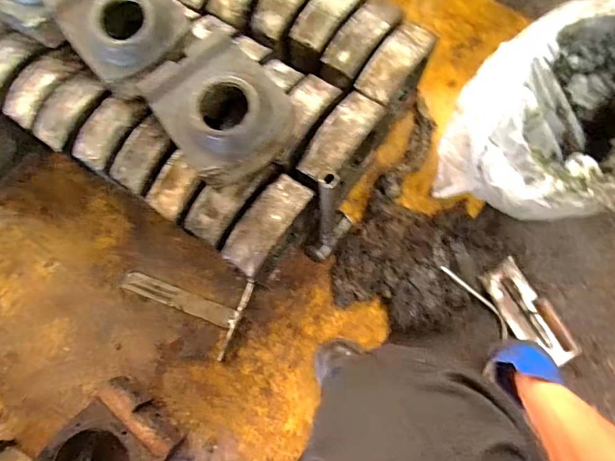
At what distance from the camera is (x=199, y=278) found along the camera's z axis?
71.5cm

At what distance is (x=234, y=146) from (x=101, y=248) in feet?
1.36

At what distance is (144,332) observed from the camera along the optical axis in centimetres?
70.1

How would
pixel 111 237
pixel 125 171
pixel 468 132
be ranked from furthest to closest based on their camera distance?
pixel 111 237
pixel 468 132
pixel 125 171

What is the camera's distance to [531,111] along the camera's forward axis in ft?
2.02

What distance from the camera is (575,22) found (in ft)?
2.04

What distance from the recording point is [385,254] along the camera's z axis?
71.4cm

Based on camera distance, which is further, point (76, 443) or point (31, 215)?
point (31, 215)

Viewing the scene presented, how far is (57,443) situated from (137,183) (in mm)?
426

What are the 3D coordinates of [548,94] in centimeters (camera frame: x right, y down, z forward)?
(39.6, -22.4, 65.4)

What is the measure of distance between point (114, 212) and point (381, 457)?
2.375 ft

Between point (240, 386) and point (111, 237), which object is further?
point (111, 237)

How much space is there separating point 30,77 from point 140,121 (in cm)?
21.3

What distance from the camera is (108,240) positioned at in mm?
746

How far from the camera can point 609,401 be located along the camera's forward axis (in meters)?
0.69

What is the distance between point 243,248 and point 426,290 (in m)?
0.34

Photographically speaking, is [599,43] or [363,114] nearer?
[363,114]

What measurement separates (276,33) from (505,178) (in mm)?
457

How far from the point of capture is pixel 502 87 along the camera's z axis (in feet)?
2.05

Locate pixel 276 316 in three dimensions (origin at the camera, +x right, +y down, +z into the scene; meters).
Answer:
(-0.058, 0.161, 0.706)

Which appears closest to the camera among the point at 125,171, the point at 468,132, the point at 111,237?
the point at 125,171

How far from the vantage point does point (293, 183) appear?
1.901ft

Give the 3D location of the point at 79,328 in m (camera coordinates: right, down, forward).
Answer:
(-0.433, 0.185, 0.701)
